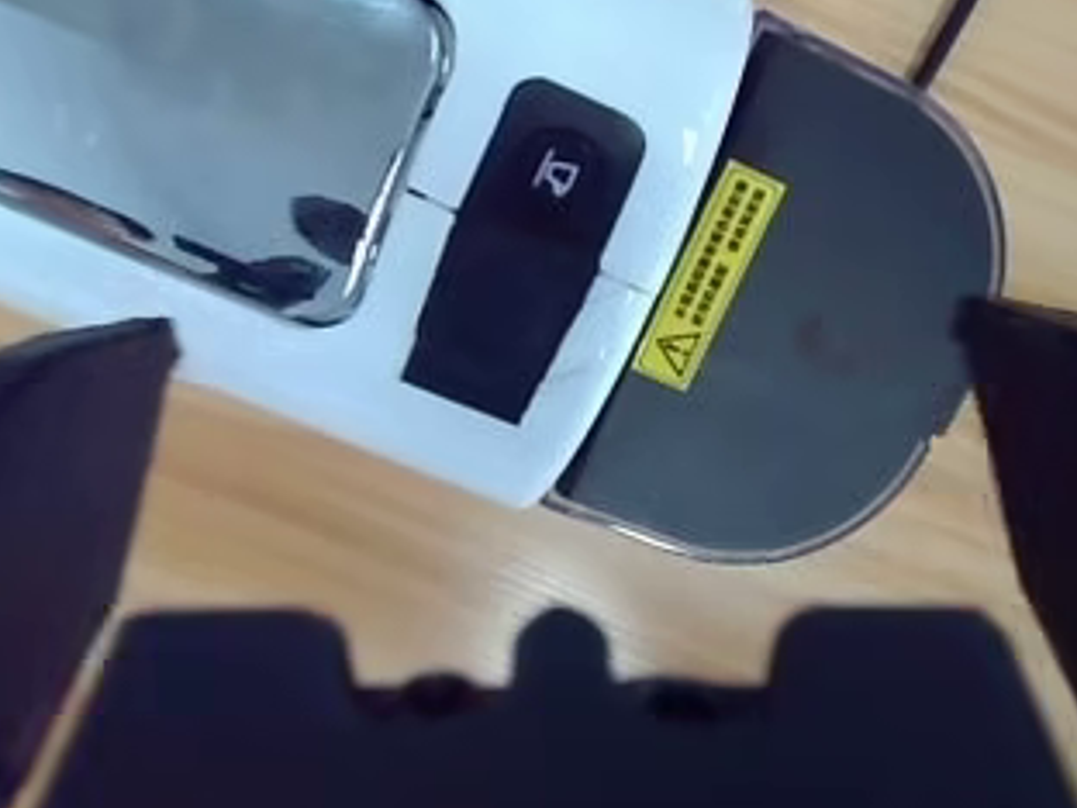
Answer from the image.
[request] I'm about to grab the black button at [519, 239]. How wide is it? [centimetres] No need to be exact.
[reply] About 2 centimetres
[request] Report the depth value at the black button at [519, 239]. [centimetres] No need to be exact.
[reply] About 14 centimetres
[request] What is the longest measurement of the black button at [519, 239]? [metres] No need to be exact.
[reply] About 0.05 metres
